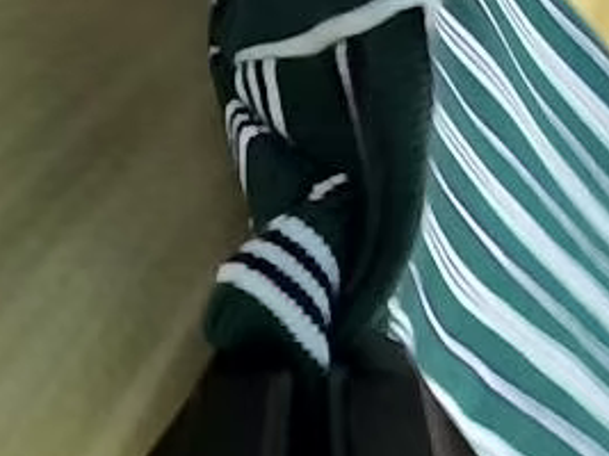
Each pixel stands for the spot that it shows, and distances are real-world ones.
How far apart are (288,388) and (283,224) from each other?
2.5 cm

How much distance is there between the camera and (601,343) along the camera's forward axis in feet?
0.64

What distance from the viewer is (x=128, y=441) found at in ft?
0.31

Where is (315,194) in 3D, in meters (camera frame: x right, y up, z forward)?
(0.002, 0.004, 0.097)

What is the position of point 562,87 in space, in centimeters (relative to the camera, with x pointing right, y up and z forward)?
(8.9, 4.8, 24.1)

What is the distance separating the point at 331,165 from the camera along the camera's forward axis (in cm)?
9.7

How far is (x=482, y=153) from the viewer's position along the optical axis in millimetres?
186

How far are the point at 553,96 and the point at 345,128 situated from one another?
16.0 centimetres

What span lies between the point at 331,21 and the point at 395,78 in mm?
12

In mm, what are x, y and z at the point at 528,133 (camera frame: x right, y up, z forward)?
(68, 28, 211)

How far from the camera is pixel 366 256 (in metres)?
0.09

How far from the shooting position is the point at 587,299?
20.0 cm

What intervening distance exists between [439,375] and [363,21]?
0.250 feet

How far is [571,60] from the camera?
0.828 ft

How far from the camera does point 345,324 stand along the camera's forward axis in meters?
0.09

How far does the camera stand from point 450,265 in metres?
0.16
